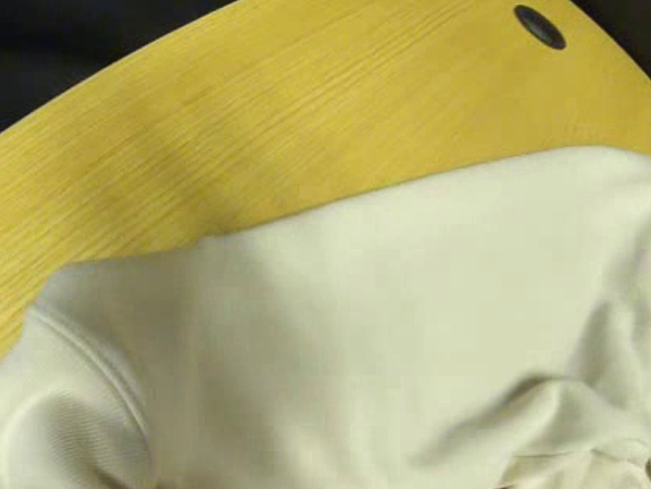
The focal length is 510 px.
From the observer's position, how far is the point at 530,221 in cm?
26.1

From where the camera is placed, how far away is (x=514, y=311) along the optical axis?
9.45 inches

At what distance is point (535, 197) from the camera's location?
267 mm

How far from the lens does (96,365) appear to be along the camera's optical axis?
0.439ft

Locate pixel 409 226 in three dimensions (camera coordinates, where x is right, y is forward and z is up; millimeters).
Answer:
(39, 233, 10)

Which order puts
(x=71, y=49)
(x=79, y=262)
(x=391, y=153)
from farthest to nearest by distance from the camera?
(x=71, y=49) → (x=391, y=153) → (x=79, y=262)

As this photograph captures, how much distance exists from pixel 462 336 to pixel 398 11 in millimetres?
230

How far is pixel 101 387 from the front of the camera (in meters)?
0.131

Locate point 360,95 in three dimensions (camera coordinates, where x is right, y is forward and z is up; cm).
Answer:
(2.4, 26.4, 8.9)

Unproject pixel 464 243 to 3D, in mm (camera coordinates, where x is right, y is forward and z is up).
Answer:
(69, 241, 2)

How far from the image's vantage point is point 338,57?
27.0 centimetres

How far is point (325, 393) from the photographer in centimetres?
19.7

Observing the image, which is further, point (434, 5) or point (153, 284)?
point (434, 5)

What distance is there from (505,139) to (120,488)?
11.22 inches

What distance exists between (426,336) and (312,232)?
72 millimetres

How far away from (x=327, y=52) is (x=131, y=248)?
0.167 metres

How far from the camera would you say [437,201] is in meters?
0.243

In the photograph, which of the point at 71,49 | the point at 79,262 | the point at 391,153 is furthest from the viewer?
the point at 71,49

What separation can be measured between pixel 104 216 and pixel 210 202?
47 mm

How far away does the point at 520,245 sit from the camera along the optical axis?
25.4 centimetres

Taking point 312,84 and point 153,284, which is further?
point 312,84

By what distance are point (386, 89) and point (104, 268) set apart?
7.46 inches

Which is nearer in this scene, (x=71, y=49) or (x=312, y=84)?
(x=312, y=84)
